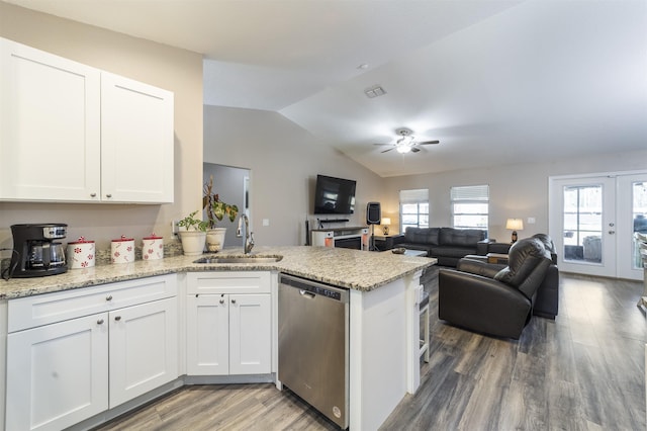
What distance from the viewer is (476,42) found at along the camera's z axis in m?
2.88

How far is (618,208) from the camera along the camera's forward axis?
5.05m

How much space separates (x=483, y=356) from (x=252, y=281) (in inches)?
83.2

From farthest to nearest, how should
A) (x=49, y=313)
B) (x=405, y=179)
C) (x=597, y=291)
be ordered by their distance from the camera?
(x=405, y=179)
(x=597, y=291)
(x=49, y=313)

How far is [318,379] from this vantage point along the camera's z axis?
1.62 m

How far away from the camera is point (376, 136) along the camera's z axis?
18.2 ft

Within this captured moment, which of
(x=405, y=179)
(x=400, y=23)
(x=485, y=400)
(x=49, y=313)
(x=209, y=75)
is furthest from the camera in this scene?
(x=405, y=179)

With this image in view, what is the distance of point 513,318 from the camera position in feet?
8.51

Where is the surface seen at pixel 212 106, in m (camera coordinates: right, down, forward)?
(-1.69, -1.65, 4.14)

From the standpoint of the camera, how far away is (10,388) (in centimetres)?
132

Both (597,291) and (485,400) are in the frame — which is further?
(597,291)

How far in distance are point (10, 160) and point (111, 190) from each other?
48 cm

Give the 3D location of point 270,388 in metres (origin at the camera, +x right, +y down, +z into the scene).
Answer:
(-0.38, 1.24, 1.96)

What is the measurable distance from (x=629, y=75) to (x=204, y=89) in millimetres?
4960

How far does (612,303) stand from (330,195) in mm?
4775

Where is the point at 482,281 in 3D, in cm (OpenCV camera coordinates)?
(161, 67, 275)

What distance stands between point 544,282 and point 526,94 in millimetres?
2454

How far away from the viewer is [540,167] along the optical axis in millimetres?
5824

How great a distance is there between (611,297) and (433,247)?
121 inches

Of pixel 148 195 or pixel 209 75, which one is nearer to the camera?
pixel 148 195

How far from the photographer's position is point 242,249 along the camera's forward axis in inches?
108

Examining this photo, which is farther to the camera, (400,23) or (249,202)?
(249,202)

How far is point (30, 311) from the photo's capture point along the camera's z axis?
53.5 inches
